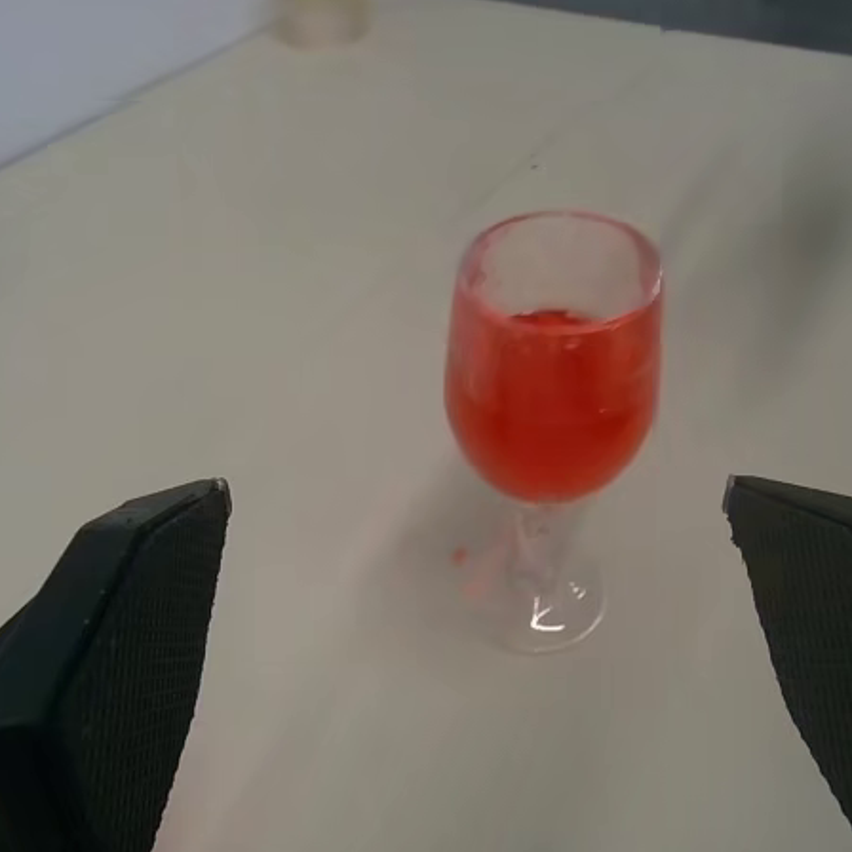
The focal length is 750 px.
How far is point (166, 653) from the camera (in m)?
0.078
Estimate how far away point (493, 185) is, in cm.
55.7
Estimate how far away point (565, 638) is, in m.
0.314
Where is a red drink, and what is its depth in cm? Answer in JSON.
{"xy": [550, 387], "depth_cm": 20.4}
